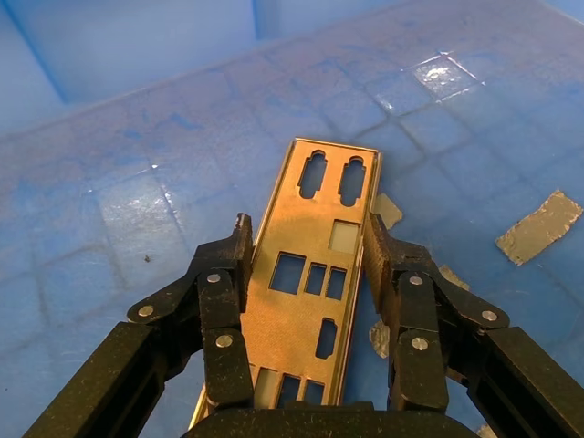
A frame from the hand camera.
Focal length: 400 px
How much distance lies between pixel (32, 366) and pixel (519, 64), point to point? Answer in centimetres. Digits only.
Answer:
35.9
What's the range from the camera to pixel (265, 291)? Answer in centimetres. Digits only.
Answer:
19.3
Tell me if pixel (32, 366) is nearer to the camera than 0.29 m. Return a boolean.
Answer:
True
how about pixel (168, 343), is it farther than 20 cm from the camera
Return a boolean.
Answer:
False
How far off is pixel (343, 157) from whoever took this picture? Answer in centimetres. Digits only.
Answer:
23.7
